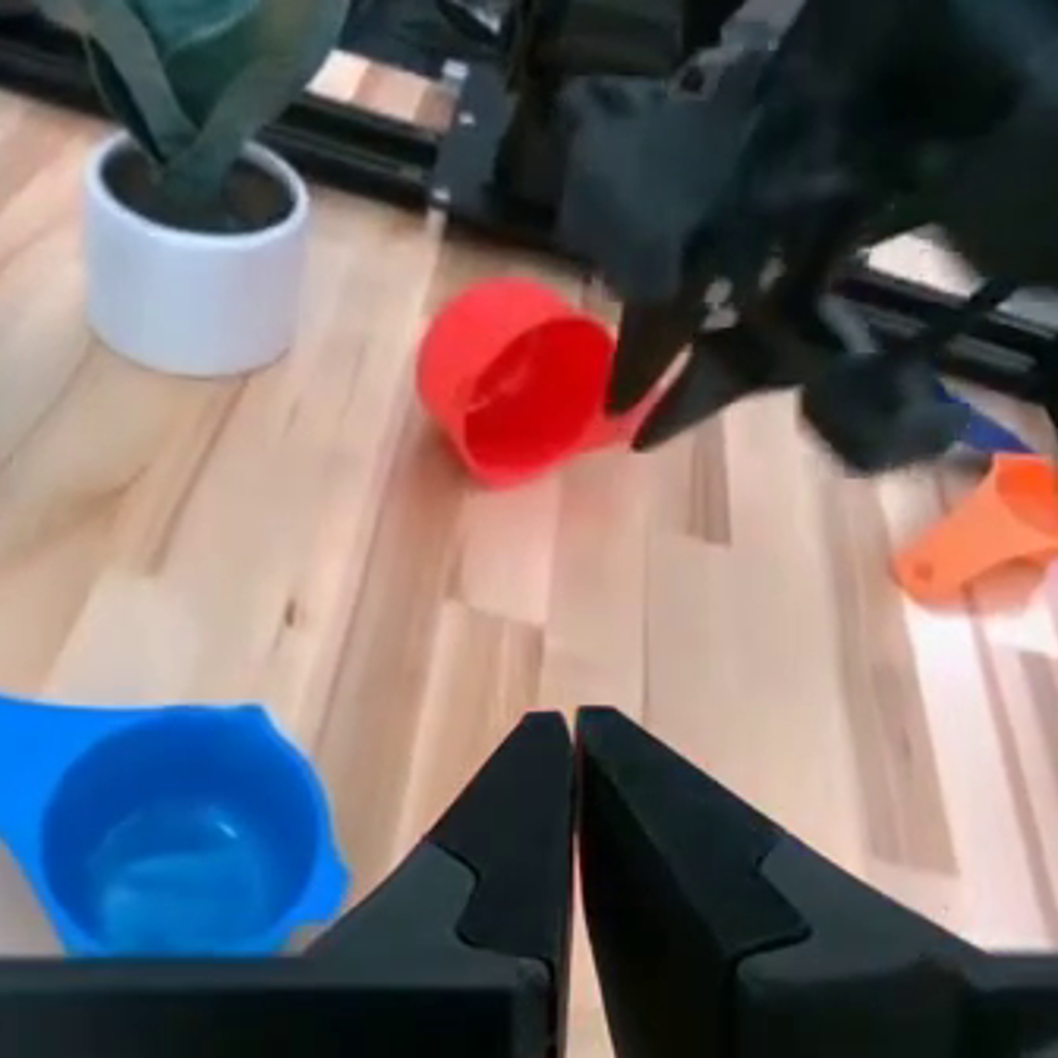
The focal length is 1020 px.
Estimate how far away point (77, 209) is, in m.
0.53
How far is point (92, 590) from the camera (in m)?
0.38
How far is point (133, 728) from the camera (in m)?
0.30
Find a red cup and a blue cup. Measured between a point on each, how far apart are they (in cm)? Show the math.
Red cup: at (517, 351), depth ≈ 47.5 cm
Blue cup: at (155, 813), depth ≈ 32.0 cm
Offset in the image plane ≈ 21.6 cm
Depth offset = 47.5 - 32.0 = 15.5 cm
Distance = √(offset in the image plane² + depth offset²) = √(21.6² + 15.5²) = 26.6 cm
